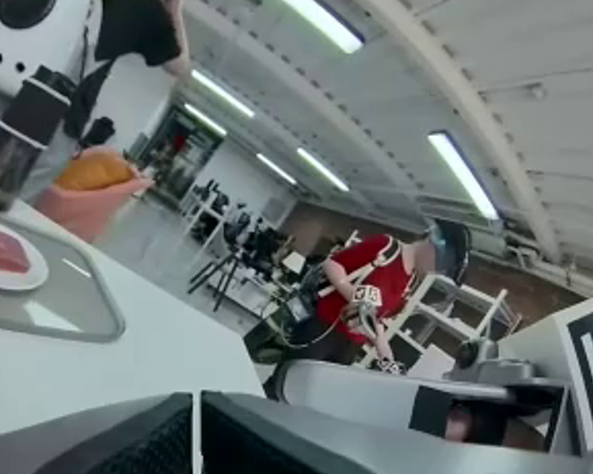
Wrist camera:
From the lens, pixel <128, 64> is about 3.90 m away.
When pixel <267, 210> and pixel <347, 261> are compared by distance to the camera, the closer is pixel <347, 261>.
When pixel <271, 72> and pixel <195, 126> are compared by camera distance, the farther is pixel <195, 126>.
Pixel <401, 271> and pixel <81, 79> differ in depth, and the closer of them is pixel <81, 79>.
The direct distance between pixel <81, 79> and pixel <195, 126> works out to 3.76 m.
